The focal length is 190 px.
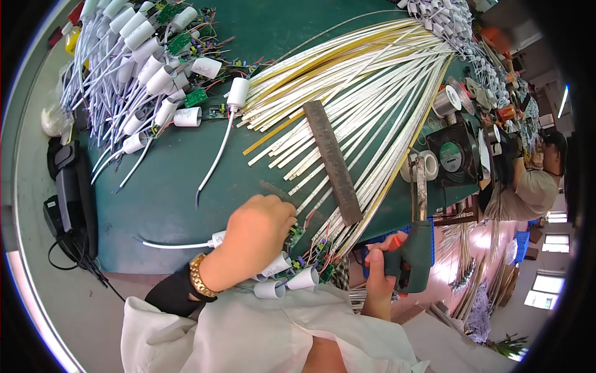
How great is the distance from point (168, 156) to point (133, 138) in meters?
0.074

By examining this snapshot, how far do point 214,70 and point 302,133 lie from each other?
17.6 cm

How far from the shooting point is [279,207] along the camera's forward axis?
23.3cm

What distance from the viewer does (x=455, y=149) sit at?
262 millimetres

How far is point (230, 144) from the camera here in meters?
0.288

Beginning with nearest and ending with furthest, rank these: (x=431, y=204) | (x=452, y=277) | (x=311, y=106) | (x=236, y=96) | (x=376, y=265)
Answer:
(x=376, y=265), (x=236, y=96), (x=311, y=106), (x=431, y=204), (x=452, y=277)

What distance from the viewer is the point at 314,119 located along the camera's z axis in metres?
0.290

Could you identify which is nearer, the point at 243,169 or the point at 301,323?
the point at 301,323

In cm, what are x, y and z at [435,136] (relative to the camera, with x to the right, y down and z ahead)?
(31.4, -9.5, 31.5)

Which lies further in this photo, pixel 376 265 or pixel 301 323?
pixel 376 265

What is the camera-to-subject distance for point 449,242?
3.999ft

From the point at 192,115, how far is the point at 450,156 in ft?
1.573

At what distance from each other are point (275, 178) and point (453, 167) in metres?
0.351

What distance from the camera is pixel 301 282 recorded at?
0.247 meters

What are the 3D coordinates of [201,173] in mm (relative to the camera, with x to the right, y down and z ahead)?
(-137, -11, 276)

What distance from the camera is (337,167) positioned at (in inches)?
11.27

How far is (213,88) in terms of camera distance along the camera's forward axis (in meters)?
0.286

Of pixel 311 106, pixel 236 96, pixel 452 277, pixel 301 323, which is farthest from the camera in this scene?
pixel 452 277

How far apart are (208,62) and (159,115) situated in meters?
0.111

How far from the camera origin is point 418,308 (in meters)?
1.080

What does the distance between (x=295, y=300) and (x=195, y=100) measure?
0.361 metres

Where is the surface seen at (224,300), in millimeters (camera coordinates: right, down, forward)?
(-94, 174, 227)

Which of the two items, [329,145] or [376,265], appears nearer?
[376,265]
